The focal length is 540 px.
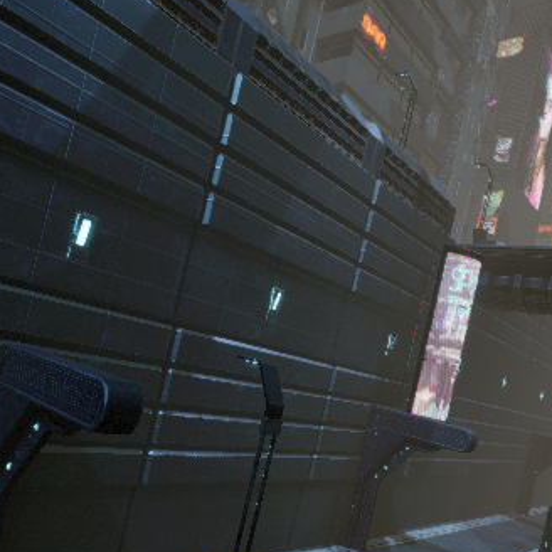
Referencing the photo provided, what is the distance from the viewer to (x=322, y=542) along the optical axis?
1678cm

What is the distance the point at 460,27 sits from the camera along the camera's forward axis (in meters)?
45.4

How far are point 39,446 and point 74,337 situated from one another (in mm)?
2501

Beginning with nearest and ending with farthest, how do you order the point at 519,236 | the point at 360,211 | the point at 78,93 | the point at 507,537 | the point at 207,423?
1. the point at 78,93
2. the point at 207,423
3. the point at 360,211
4. the point at 507,537
5. the point at 519,236

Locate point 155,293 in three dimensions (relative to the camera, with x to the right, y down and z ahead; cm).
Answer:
(-259, 47, 1199)

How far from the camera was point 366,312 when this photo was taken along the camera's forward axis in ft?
57.9

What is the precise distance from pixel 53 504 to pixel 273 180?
903cm

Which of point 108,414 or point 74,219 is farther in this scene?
point 74,219

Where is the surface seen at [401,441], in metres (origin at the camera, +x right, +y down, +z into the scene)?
(4.14, 5.48, 16.86)

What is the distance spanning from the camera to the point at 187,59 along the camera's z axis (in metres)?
12.1

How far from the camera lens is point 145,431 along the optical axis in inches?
459

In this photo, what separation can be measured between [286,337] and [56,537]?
24.4ft

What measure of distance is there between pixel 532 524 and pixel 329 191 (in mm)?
23656

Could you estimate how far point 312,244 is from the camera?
15250mm

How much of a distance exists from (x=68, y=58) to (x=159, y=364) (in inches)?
240

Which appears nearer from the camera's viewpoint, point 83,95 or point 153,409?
point 83,95

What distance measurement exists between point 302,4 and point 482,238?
646 inches

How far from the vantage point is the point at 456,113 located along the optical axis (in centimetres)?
4266

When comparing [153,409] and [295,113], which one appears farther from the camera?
[295,113]

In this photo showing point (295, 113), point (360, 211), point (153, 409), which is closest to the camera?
point (153, 409)

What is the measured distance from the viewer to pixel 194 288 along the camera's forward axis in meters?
12.7

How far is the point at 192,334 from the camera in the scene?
40.9 feet

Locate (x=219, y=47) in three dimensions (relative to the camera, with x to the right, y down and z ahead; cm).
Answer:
(-122, -502, 1323)
